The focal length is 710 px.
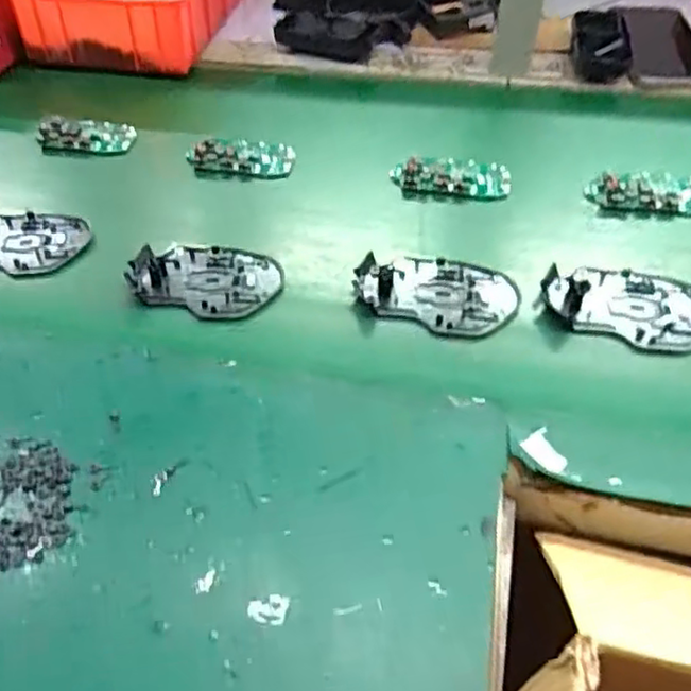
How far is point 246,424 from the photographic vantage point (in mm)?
462

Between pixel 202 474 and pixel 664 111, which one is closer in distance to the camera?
pixel 202 474

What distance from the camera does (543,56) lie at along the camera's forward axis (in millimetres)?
749

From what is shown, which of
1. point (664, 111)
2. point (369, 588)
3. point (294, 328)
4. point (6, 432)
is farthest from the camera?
point (664, 111)

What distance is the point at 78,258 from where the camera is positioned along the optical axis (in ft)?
1.852

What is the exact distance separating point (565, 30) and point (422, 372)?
51.4cm

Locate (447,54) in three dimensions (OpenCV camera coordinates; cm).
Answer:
(10.8, -31.4, 78.4)

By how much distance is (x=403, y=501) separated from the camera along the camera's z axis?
1.409 ft

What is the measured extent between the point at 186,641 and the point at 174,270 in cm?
29.8

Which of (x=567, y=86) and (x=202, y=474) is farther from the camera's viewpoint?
(x=567, y=86)

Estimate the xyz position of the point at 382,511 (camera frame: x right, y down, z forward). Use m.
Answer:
(0.021, 0.098, 0.426)

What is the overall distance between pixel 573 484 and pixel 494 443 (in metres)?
0.050

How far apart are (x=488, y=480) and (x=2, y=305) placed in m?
0.382

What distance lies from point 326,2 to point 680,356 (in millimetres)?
599

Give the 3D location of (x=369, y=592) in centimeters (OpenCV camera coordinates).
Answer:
(1.2, 13.5, 39.4)

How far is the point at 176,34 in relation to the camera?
0.710 m

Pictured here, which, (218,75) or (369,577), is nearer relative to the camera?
(369,577)

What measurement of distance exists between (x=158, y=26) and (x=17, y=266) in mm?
306

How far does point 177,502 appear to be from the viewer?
1.374 ft

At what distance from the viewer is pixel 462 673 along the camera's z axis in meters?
0.369

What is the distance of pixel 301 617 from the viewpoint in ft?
1.261

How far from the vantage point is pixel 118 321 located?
0.513 m

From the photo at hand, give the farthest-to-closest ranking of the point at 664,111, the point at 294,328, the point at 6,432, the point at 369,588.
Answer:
the point at 664,111 → the point at 294,328 → the point at 6,432 → the point at 369,588
